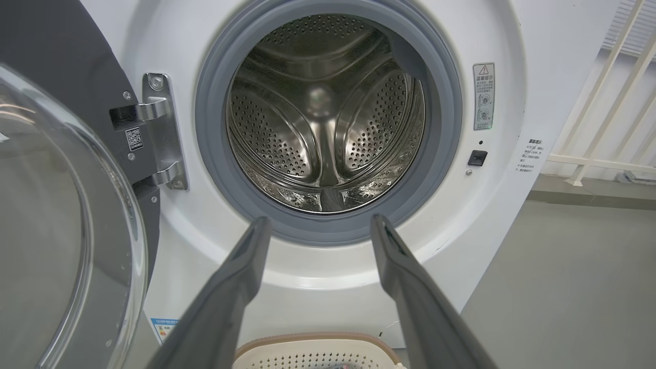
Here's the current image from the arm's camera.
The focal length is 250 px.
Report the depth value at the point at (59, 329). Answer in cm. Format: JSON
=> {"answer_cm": 18.1}
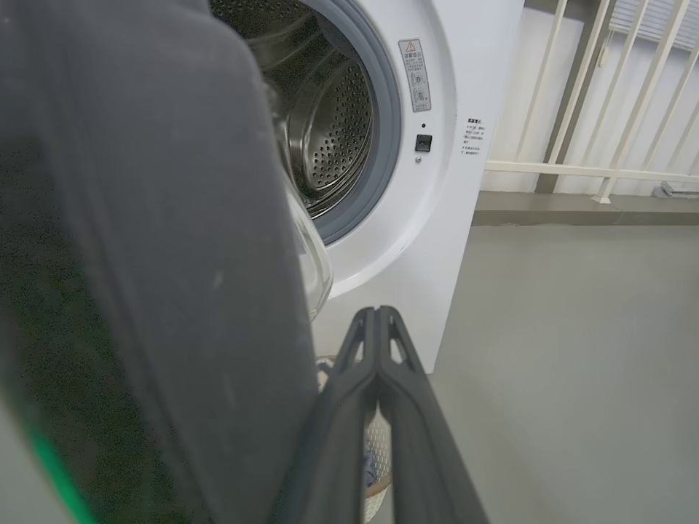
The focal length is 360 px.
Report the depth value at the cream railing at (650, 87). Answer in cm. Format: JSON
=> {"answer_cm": 117.4}
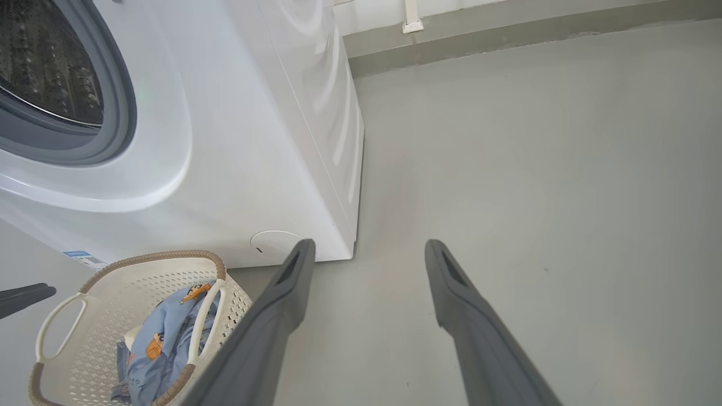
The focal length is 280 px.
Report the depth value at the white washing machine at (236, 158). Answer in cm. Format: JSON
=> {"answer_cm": 30.9}
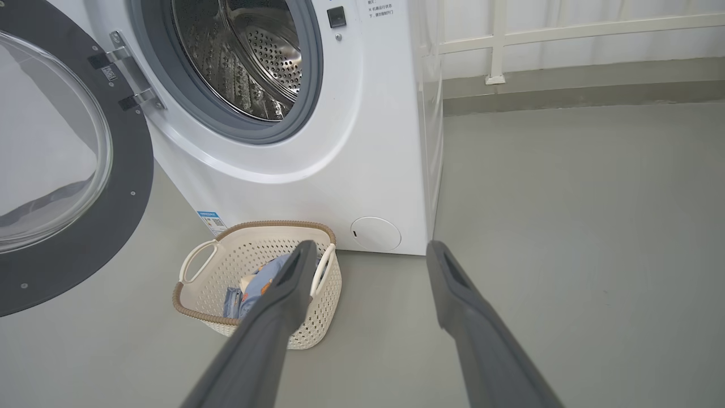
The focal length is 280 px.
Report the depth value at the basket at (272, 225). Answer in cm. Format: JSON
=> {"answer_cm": 58.3}
